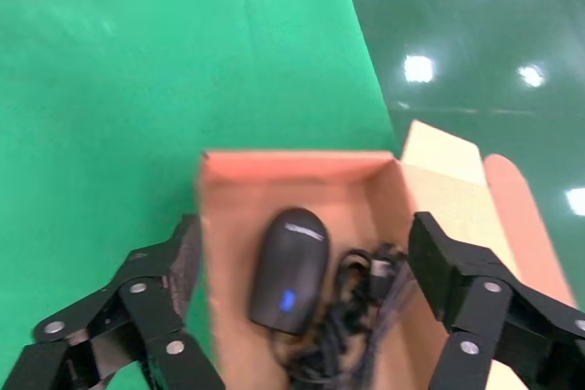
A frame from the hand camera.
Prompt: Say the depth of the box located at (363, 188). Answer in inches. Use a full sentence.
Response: The distance between the lens and the box located at (363, 188) is 15.0 in.

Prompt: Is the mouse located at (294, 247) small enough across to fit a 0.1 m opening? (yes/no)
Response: Yes

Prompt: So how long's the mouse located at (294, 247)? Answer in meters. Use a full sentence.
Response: Physically, the mouse located at (294, 247) is about 0.096 m in length.

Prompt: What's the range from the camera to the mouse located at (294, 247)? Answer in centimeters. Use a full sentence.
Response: In this image, the depth of the mouse located at (294, 247) is roughly 31.1 cm.

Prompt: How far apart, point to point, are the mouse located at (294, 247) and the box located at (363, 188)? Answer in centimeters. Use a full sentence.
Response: The mouse located at (294, 247) and the box located at (363, 188) are 10.8 cm apart.

